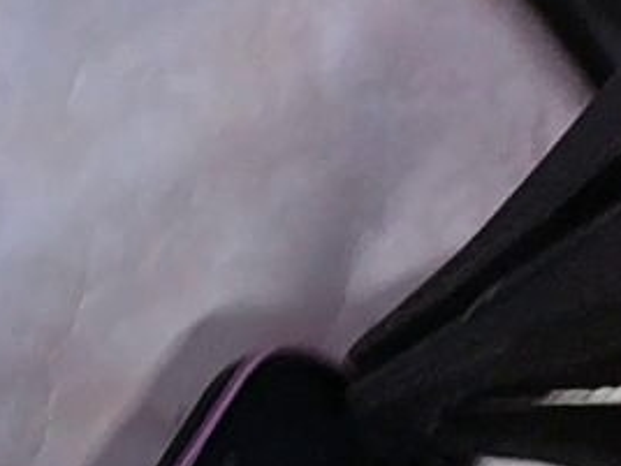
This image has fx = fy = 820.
(1) Camera-to-pixel (212, 61) range? Use a full sentence.
Solution: In camera coordinates, pixel (212, 61) has a depth of 7.7 in.
(2) For this image, determine the depth of pixel (469, 325). Use a full sentence.
Solution: Pixel (469, 325) sits 5.2 in from the camera.
(3) Which is closer to where the photo was taken from, pixel (561, 61) or pixel (82, 432)? Use a full sentence.
Solution: Of the two, pixel (561, 61) and pixel (82, 432), the one nearest the camera is pixel (82, 432).
